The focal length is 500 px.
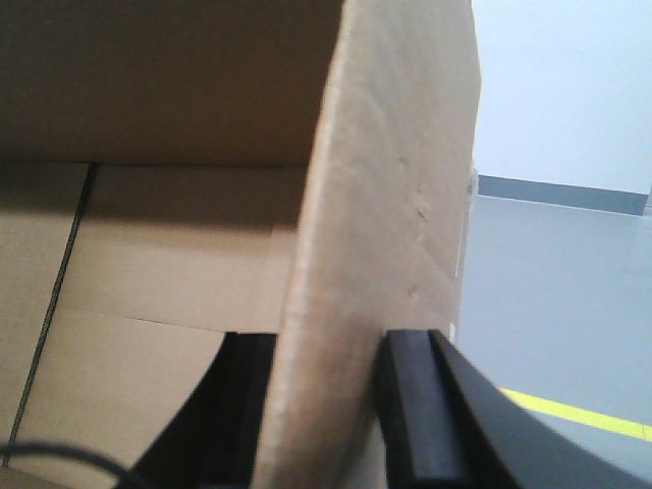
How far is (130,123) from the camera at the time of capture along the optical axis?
0.338 m

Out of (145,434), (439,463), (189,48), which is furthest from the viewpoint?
(145,434)

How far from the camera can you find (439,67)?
0.156 m

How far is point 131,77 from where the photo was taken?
0.275 metres

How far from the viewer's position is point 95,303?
0.406 meters

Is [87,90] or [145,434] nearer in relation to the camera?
[87,90]

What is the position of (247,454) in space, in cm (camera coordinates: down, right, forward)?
(3.8, -1.3, 8.5)

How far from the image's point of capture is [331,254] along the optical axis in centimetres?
9.0

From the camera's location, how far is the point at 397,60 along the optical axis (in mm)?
118

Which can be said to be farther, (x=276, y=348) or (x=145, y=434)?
(x=145, y=434)

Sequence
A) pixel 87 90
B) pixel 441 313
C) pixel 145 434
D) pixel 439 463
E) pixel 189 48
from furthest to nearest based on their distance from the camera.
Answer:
pixel 145 434
pixel 87 90
pixel 189 48
pixel 441 313
pixel 439 463

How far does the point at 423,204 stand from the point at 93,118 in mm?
271

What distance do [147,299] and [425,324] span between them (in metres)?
0.284

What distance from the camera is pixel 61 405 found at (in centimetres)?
38.6

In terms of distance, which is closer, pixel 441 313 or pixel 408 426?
pixel 408 426

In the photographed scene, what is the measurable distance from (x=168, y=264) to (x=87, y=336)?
3.39 inches

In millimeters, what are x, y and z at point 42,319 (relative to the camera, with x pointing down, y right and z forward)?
(76, -230, 413)

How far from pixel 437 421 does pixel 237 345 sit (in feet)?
0.144

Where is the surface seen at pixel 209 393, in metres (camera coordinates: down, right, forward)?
(0.033, -0.022, 0.098)

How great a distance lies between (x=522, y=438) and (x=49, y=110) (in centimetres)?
35.3

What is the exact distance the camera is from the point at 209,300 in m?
0.373

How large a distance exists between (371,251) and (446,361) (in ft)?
0.088

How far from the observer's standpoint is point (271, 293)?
0.357m
